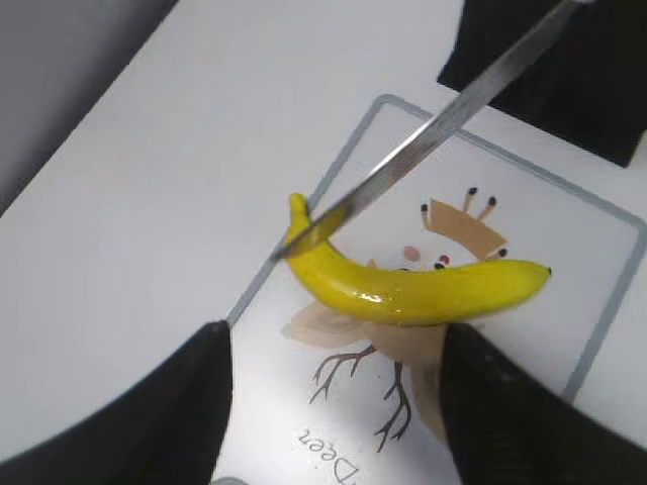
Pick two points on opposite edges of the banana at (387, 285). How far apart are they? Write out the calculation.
Actual span ≈ 15.0 cm
Opposite edges: (297, 277), (527, 299)
Span in the image = √((527 − 297)² + (299 − 277)²) = 231 px
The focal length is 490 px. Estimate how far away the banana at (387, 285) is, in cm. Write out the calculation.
Distance = focal length × actual span / span in the image = 490 × 15.0 / 231 = 31.8 cm
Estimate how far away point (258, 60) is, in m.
0.421
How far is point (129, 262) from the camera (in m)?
0.378
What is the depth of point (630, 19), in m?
0.298
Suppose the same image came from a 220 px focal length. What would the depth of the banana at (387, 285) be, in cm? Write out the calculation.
Distance = focal length × actual span / span in the image = 220 × 15.0 / 231 = 14.3 cm
